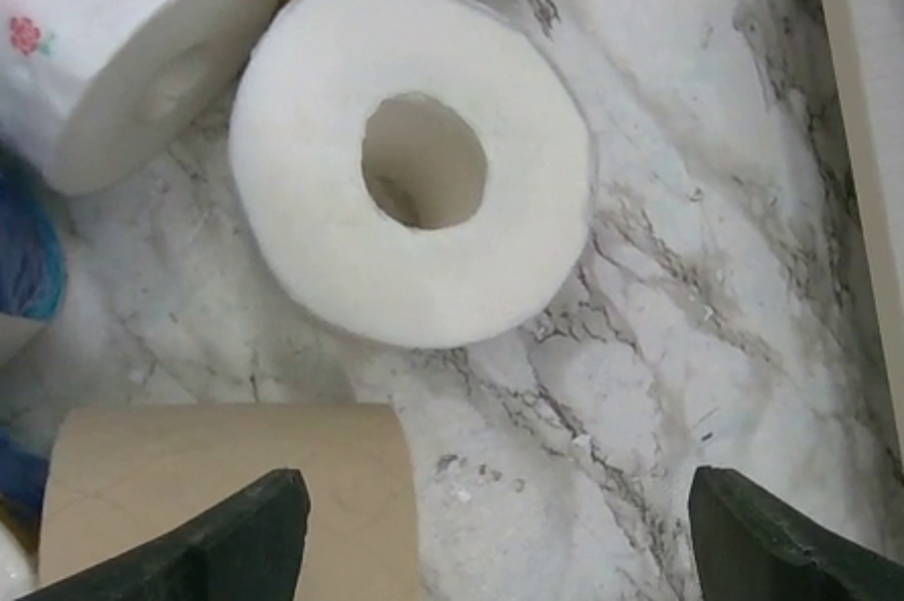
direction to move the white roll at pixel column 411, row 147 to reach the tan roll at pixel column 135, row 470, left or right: left
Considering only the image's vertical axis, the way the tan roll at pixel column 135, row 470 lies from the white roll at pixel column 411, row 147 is down.
